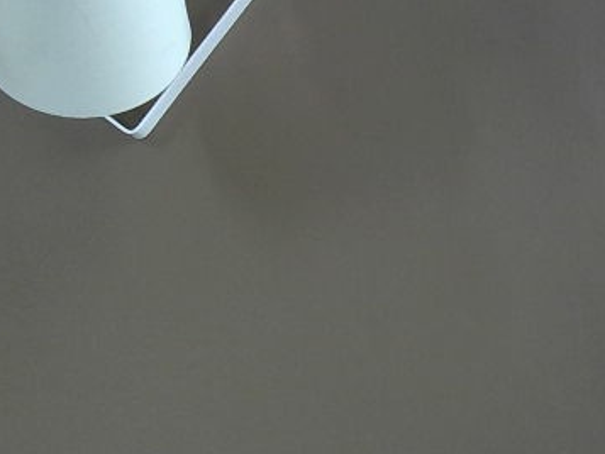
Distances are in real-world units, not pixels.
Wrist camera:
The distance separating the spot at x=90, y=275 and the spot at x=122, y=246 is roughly 2cm.
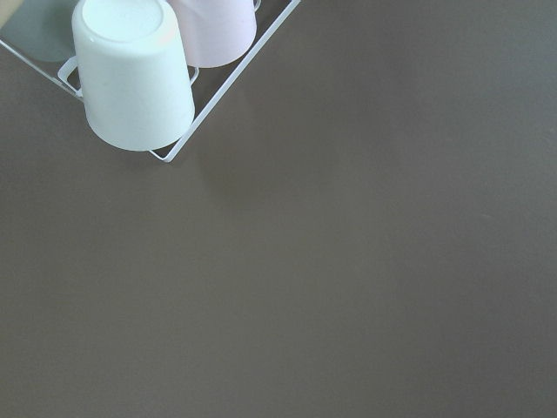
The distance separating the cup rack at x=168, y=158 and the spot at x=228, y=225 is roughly 8cm.
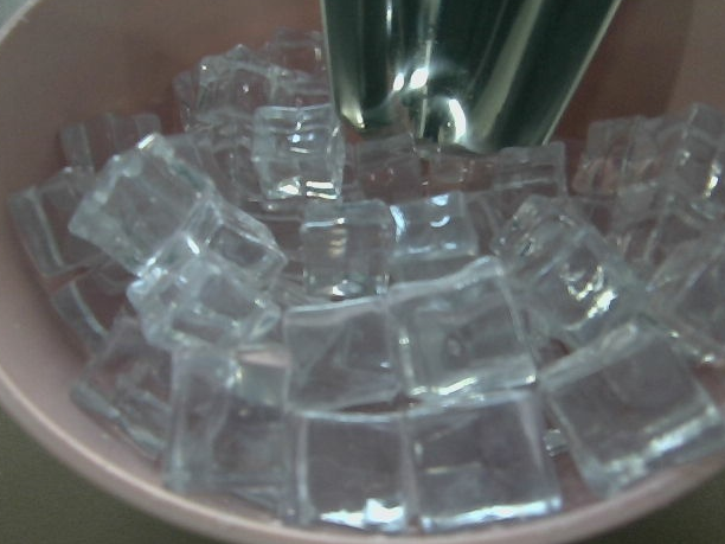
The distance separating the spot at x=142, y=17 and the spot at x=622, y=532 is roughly 22cm.
